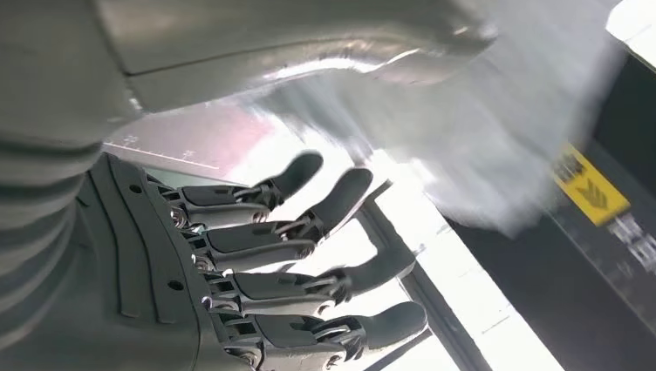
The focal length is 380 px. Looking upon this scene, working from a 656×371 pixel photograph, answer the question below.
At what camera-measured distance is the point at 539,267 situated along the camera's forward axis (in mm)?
219

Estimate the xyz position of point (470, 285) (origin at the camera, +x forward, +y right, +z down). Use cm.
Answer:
(192.9, 74.0, 51.8)

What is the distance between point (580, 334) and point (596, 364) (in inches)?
0.62

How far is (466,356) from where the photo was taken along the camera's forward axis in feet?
6.053

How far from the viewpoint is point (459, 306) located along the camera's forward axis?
1.923 metres

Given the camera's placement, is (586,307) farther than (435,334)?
No

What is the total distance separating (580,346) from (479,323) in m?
1.877

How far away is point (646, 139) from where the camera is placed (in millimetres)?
202

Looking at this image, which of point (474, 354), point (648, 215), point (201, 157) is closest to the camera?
point (648, 215)

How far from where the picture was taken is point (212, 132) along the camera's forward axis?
29.6 cm

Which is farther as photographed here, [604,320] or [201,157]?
[201,157]

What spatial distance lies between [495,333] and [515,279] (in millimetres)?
1888

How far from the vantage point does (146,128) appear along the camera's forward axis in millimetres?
259

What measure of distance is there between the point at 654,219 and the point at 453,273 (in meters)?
1.897

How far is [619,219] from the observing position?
20.3cm

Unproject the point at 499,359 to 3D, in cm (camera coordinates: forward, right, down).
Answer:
(180.3, 83.5, 84.8)

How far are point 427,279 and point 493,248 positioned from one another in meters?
1.886

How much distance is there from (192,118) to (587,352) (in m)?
0.287

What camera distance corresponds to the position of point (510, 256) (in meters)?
0.227

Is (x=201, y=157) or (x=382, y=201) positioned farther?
(x=382, y=201)

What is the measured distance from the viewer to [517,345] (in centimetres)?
178.5

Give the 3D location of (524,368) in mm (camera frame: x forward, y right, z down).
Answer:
(1753, 934, 872)

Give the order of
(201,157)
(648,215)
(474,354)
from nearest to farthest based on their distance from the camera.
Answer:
(648,215)
(201,157)
(474,354)
